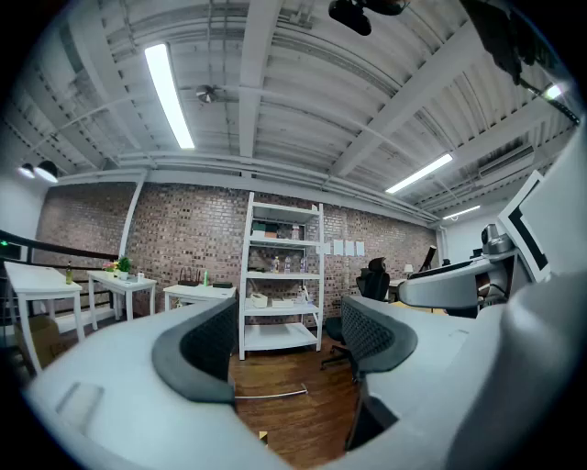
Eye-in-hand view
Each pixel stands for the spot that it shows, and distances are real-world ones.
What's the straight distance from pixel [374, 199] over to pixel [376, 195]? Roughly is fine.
Just about 12 centimeters.

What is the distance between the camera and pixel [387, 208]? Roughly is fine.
Pixel [387, 208] sits about 340 centimeters away.

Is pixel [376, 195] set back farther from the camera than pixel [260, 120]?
yes

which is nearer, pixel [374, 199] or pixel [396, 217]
Looks like pixel [374, 199].

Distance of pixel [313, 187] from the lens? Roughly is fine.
Its depth is about 274 centimeters.

